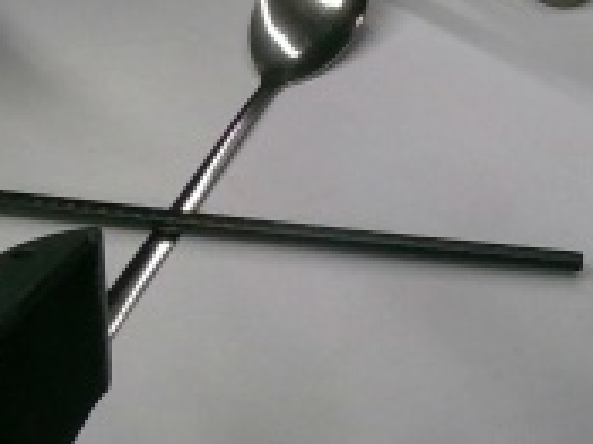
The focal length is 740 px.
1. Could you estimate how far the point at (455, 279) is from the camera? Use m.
0.164
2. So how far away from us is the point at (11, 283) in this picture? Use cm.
7.5
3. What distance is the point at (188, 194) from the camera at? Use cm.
19.7
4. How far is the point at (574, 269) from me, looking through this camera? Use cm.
15.9
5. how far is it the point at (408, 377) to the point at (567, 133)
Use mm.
81
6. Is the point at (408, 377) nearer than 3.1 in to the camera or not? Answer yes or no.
No
